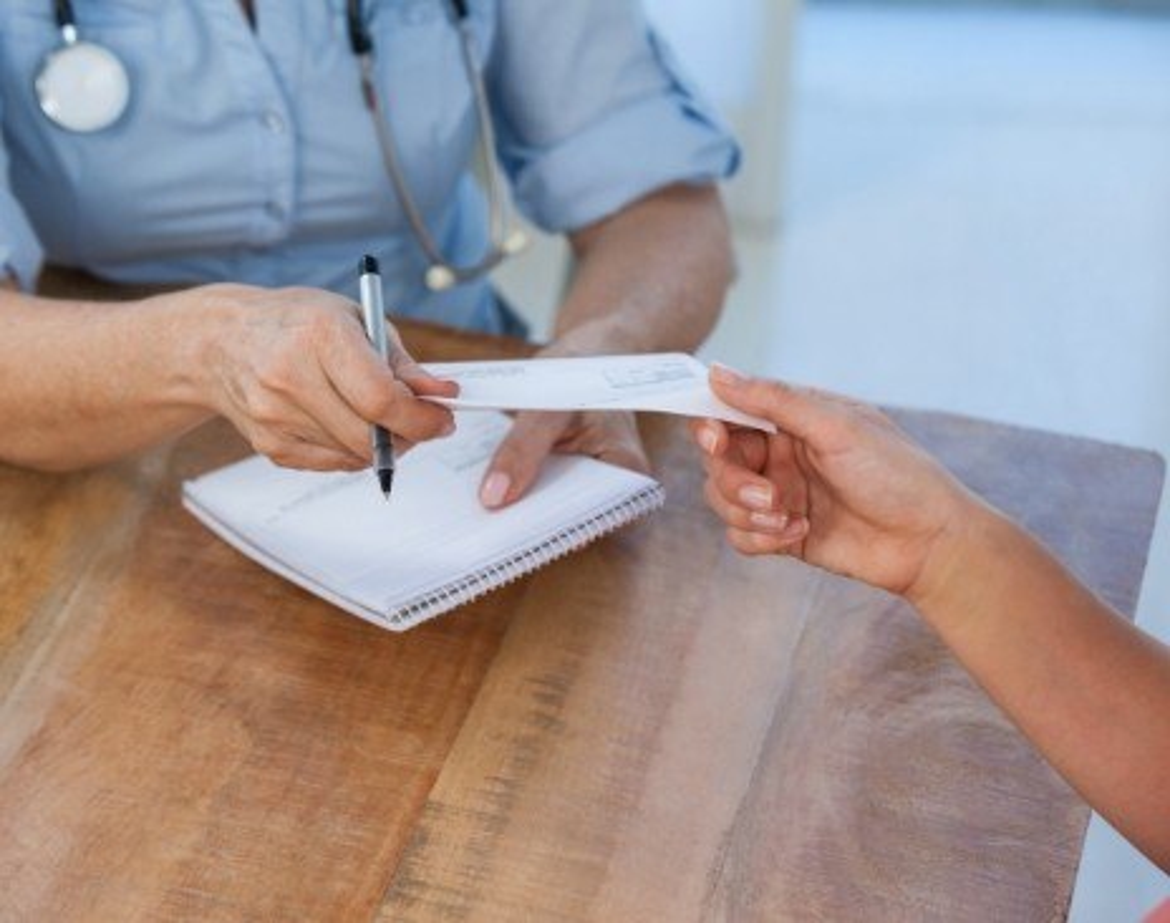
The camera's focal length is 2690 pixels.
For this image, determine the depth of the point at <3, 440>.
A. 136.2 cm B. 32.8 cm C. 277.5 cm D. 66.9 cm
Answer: A
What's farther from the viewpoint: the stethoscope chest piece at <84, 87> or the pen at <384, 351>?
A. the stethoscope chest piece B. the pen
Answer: A
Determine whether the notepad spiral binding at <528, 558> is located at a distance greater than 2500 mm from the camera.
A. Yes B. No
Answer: B
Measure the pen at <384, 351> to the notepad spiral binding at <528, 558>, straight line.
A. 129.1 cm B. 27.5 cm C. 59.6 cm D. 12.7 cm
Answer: D
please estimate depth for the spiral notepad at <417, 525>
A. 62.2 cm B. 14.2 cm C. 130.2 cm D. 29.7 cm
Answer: C
